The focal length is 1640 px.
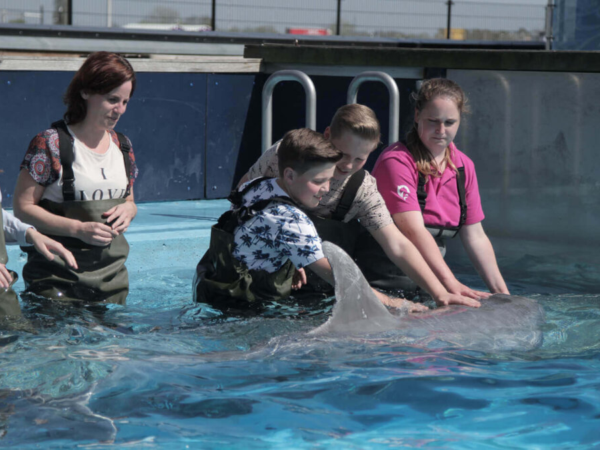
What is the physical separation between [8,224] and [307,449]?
2.37 m

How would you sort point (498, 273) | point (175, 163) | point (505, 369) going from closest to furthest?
point (505, 369)
point (498, 273)
point (175, 163)

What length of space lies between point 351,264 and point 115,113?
5.20 ft

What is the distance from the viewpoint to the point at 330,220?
9597mm

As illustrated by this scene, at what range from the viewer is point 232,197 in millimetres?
8938

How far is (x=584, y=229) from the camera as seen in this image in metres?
13.6

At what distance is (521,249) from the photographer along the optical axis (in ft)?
47.0

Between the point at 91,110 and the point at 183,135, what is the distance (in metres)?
8.40

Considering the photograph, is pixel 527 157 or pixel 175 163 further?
pixel 175 163

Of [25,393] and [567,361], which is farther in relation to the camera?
[567,361]

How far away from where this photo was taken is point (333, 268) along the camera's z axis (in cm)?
791

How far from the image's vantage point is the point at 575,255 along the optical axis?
45.0ft

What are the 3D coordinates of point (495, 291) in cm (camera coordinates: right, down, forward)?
(126, 43, 1054)

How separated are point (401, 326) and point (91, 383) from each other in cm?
200

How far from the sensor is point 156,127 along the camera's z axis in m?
16.7

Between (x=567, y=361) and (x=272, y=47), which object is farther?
(x=272, y=47)

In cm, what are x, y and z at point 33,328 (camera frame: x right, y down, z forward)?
(-136, 53, 833)

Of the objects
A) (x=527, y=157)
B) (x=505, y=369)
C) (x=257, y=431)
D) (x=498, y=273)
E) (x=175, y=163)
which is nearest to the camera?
(x=257, y=431)

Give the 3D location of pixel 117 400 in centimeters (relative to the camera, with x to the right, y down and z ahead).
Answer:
(-80, 77, 717)

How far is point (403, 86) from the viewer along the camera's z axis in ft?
52.5

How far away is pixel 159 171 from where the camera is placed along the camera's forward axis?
664 inches

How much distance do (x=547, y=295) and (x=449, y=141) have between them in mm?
2515

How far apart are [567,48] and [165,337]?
1353 centimetres
